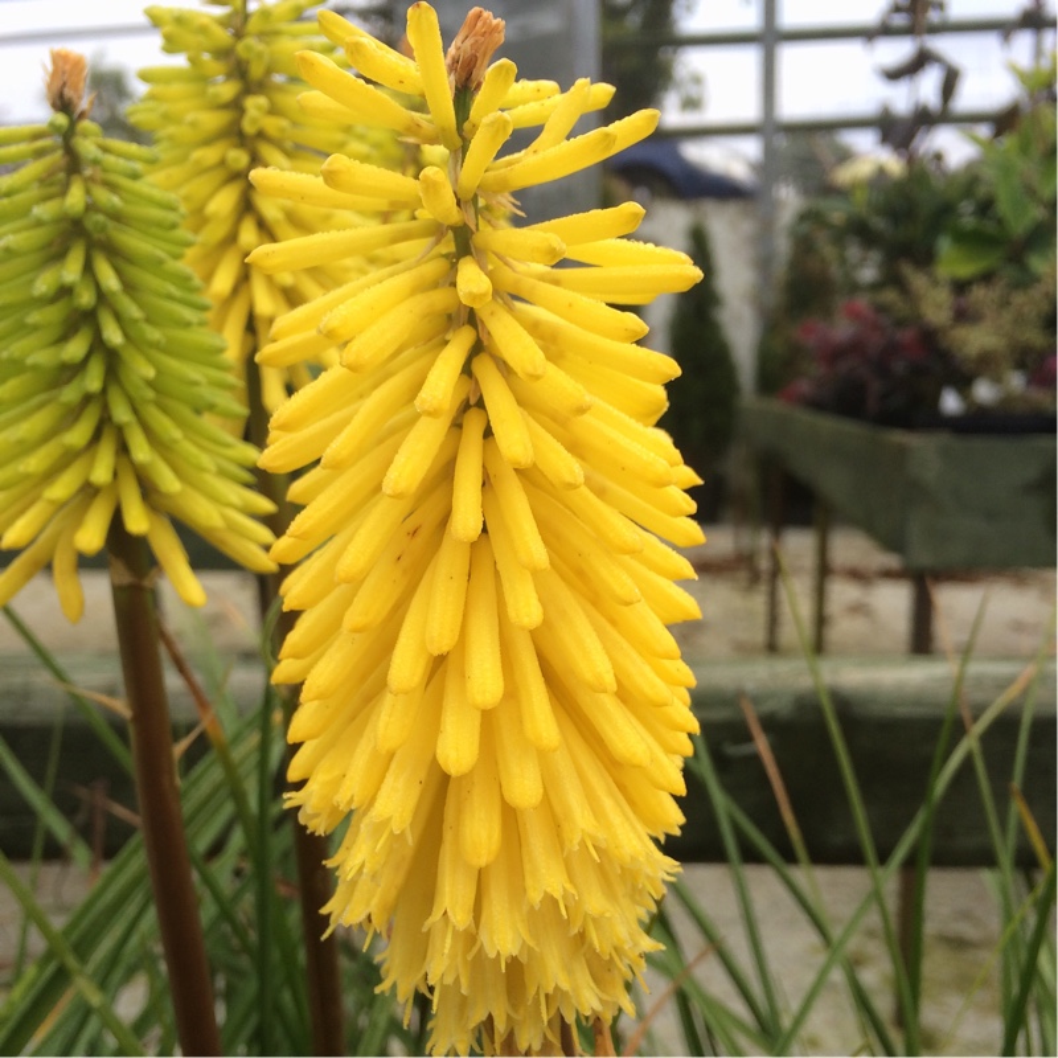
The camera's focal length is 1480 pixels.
Input: I want to know how far the yellow tubular floret at (363, 98) is from the camera.
Output: 0.268 m
Input: What's the camera's distance to the surface at (155, 113)?
Output: 0.310 m
Input: How far into the scene is the surface at (426, 512), counting from the camera?
Output: 0.277 m
